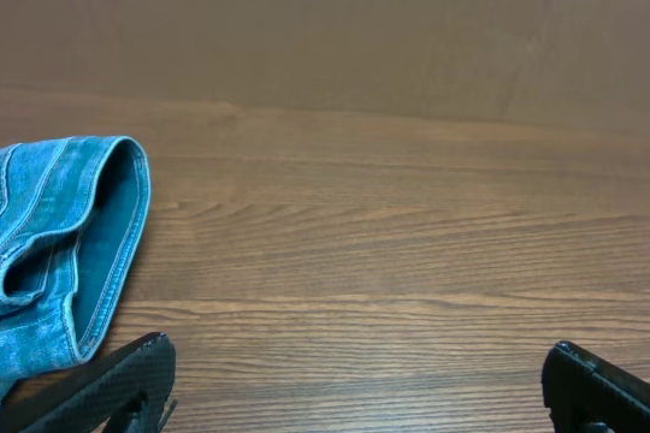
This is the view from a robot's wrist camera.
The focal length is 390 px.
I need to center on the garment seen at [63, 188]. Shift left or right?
left
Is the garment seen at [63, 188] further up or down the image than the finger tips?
up
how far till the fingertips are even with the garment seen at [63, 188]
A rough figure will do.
0.17 m
